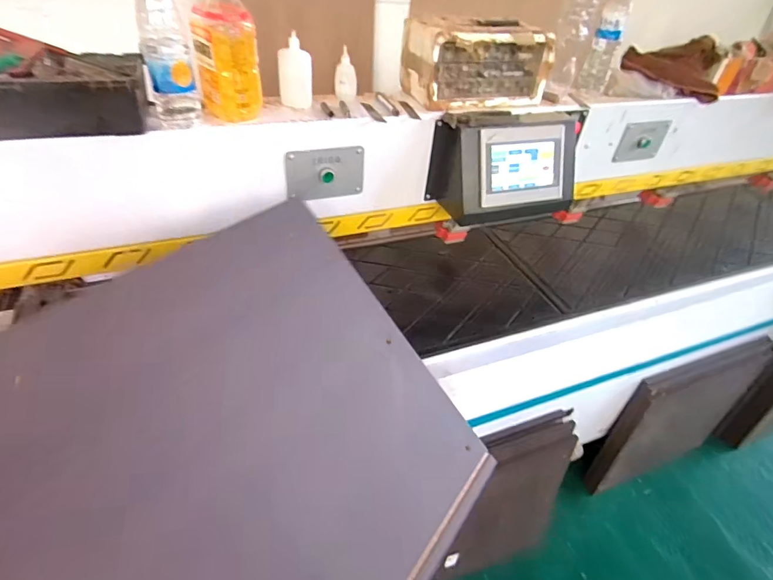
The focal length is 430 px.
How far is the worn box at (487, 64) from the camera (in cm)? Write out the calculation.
Edges: (400, 62), (551, 68)
Physical span: about 30.8 cm
Span in the image = sqrt((551 - 400)^2 + (68 - 62)^2) = 151 px
Depth = focal length * physical span / span in the image = 430 * 30.8 / 151 = 87.7 cm
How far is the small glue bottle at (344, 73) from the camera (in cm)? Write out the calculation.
Edges: (344, 45), (346, 102)
Physical span: about 10.9 cm
Span in the image = sqrt((346 - 344)^2 + (102 - 45)^2) = 57 px
Depth = focal length * physical span / span in the image = 430 * 10.9 / 57 = 82.2 cm
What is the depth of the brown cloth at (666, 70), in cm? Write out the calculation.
Edges: (620, 61), (720, 61)
Physical span: about 24.4 cm
Span in the image = 720 - 620 = 100 px
Depth = focal length * physical span / span in the image = 430 * 24.4 / 100 = 104.9 cm
